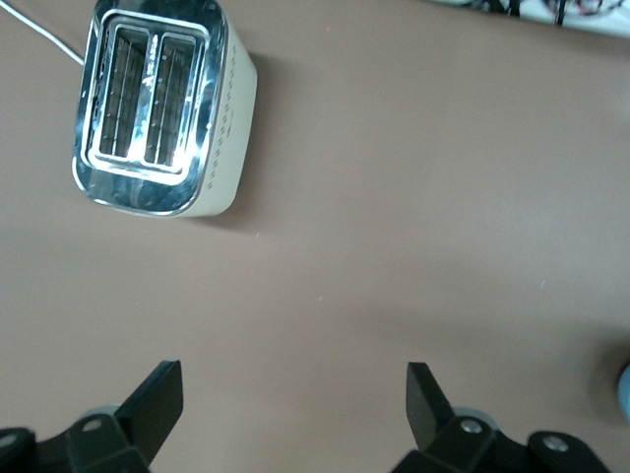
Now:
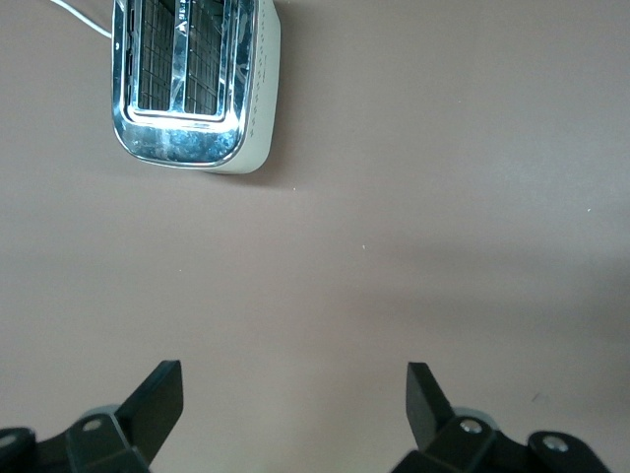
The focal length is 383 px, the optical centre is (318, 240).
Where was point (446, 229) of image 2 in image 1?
[403, 288]
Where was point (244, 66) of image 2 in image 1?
[205, 125]
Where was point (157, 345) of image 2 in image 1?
[107, 375]
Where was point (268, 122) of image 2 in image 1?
[234, 170]
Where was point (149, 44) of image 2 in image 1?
[118, 91]
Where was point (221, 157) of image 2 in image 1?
[176, 207]
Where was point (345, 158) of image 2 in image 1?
[309, 209]
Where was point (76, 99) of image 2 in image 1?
[52, 125]
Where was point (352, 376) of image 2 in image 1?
[299, 426]
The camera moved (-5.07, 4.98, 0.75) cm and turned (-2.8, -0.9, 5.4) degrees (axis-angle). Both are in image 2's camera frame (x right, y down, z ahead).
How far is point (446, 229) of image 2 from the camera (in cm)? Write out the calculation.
Same point in image 1: (403, 288)
Lens distortion: small
Without the rotation = (403, 288) rotated by (2.8, 0.9, -5.4) degrees = (412, 261)
Shift in x = 412 - 446 = -34 px
Pixels from centre = 412 - 318 = 94 px
Depth = (focal length × move right - pixels from centre × move ahead) / shift = (383 × (-5.07) - 94 × 0.75) / (-34) = (-1941.81 - 70.5) / (-34) = -2012.31 / (-34) = 59.2 cm
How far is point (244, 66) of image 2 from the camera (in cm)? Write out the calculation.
Same point in image 1: (205, 125)
Lens distortion: small
Without the rotation = (205, 125) rotated by (2.8, 0.9, -5.4) degrees = (199, 116)
Shift in y = 116 - 66 = 50 px
Pixels from centre = 116 - 240 = -124 px
Depth = (focal length × move down - pixels from centre × move ahead) / shift = (383 × 4.98 - (-124) × 0.75) / 50 = (1907.34 - (-93)) / 50 = 2000.34 / 50 = 40.0 cm
